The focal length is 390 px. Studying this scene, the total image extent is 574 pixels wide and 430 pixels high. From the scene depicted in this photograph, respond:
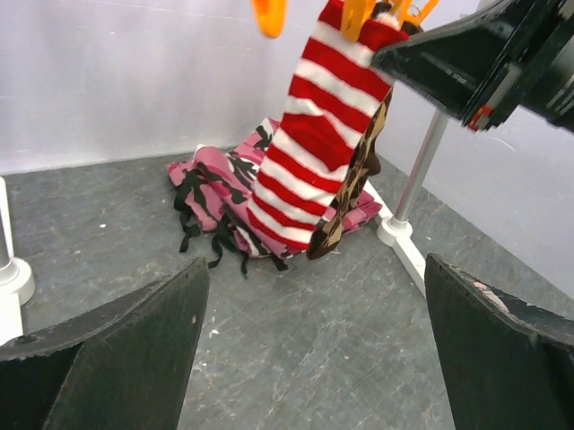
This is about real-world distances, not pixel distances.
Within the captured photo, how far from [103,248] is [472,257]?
605 mm

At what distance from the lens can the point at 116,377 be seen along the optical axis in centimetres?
8.4

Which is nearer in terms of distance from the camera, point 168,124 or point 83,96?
point 83,96

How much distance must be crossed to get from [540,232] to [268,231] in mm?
589

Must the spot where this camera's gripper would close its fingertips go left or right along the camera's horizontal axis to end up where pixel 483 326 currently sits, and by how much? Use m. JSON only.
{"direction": "right", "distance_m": 0.037}

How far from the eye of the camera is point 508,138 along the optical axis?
723 mm

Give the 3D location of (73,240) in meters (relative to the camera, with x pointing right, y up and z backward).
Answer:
(-0.272, -0.033, -0.517)

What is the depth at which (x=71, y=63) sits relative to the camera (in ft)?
1.892

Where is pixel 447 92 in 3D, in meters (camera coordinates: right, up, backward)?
(0.116, 0.088, -0.270)

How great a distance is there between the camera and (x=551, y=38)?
20.8 centimetres

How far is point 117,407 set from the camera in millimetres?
84

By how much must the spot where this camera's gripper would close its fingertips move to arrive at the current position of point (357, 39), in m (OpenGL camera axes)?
(0.042, 0.152, -0.140)

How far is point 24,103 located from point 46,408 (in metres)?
0.636

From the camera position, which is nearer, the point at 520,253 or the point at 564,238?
the point at 564,238

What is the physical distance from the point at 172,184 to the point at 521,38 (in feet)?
1.800

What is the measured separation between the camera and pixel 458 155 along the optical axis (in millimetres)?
811

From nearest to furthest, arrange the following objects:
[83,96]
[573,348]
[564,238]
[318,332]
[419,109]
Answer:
[573,348], [318,332], [83,96], [564,238], [419,109]

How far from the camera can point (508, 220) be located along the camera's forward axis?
2.472 feet

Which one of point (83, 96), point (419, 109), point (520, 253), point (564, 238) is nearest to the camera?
point (83, 96)

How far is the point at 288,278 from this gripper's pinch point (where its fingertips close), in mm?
404

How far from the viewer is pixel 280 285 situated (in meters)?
0.533

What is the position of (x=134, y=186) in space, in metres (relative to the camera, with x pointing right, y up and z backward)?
(-0.238, 0.044, -0.629)

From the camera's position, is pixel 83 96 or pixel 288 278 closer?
pixel 288 278

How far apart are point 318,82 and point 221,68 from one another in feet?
1.481

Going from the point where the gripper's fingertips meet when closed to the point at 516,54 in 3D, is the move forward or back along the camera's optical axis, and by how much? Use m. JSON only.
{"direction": "forward", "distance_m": 0.078}

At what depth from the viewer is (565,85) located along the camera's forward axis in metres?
0.223

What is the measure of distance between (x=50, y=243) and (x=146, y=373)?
0.483 m
